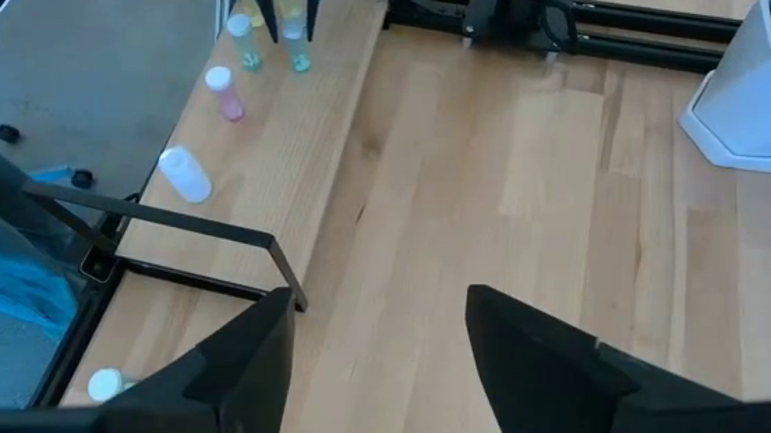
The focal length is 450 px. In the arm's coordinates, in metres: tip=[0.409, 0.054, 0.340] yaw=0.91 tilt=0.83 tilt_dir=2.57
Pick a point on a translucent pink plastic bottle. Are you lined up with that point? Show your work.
Translucent pink plastic bottle: at (219, 77)
Going straight down, the gripper lands at: (387, 415)
Offset right in the image ≈ -0.160 m
Offset up in the image ≈ 0.311 m
Image right, in the arm's axes = (cos(yaw), sin(yaw)) = (cos(0.91), sin(0.91)) = (0.614, 0.790)
Image up, in the arm's axes = (-sin(yaw), cos(yaw)) = (-0.790, 0.614)
Move = offset right × image right + offset up × image up = -0.160 × (0.614, 0.790) + 0.311 × (-0.790, 0.614) = (-0.344, 0.065) m
Goal = tip + move = (0.409, 0.054) + (-0.344, 0.065) = (0.065, 0.119) m
Distance to move = √((-0.344)² + 0.065²) = 0.350 m
Lined up (within 0.02 m)? 0.350 ≥ 0.02, so no
